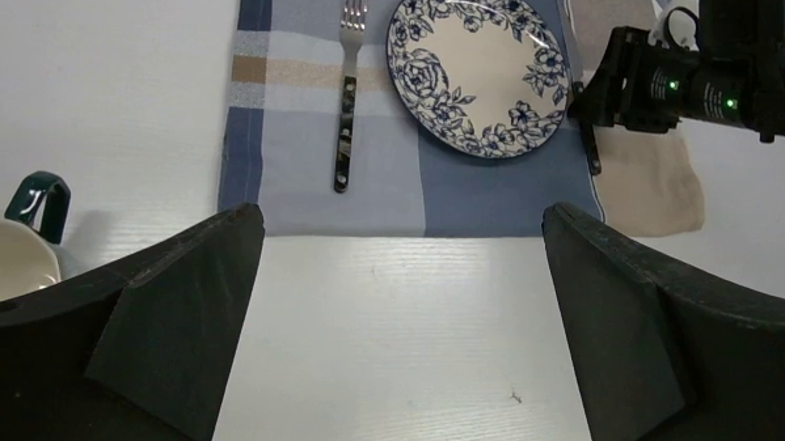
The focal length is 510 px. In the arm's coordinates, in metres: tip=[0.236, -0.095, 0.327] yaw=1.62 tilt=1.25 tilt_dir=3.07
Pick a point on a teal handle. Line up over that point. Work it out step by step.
Teal handle: pixel (54, 207)
Spot straight below the gripper: (288, 294)
Gap right in the image ~ -0.160 m
Gap up in the image ~ 0.044 m
Image right, in the arm's axes = (cos(yaw), sin(yaw)) = (cos(1.62), sin(1.62)) = (-0.049, 0.999)
Image up, in the arm's axes = (-sin(yaw), cos(yaw)) = (-0.999, -0.049)
Move = gap right * image right + gap up * image up = -0.160 * (-0.049, 0.999) + 0.044 * (-0.999, -0.049) = (-0.036, -0.162) m
New position = tip + move = (0.236, -0.095) + (-0.036, -0.162) = (0.200, -0.257) m
Distance to move = sqrt((-0.036)**2 + (-0.162)**2) = 0.166 m
Lined up before moving (within 0.02 m)? 0.166 >= 0.02, so no
